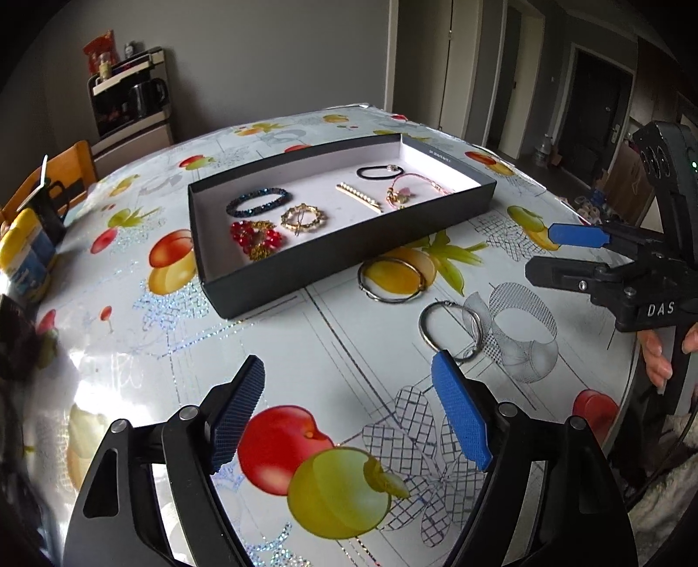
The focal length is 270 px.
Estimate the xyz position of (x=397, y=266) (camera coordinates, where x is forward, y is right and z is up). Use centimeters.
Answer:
(21.6, 3.8, 1.8)

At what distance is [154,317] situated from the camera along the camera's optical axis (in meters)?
0.178

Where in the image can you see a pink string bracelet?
(410, 190)

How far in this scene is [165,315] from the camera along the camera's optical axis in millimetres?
180

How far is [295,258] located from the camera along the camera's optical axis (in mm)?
174

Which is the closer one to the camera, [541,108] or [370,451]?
[370,451]

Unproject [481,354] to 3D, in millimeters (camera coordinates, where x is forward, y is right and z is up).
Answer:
(163, 89, -44)

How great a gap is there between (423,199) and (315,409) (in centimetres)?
24.3

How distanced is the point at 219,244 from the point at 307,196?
0.361ft

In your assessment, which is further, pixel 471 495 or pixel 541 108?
pixel 541 108

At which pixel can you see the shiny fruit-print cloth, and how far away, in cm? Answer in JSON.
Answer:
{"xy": [131, 349], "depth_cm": 15.6}

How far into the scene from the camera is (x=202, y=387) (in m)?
0.144

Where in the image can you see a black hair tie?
[378, 171]

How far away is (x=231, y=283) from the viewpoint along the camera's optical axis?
0.516 ft

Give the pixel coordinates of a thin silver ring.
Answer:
(449, 327)

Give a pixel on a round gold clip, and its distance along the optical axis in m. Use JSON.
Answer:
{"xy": [303, 218], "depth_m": 0.252}

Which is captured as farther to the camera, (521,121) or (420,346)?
(521,121)

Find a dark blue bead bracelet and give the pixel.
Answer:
(258, 202)

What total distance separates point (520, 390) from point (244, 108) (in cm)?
154.8

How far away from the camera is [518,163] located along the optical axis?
2447 mm

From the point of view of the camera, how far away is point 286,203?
273 millimetres

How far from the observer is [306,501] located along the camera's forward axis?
105 mm

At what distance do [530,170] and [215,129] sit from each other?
3.081 metres
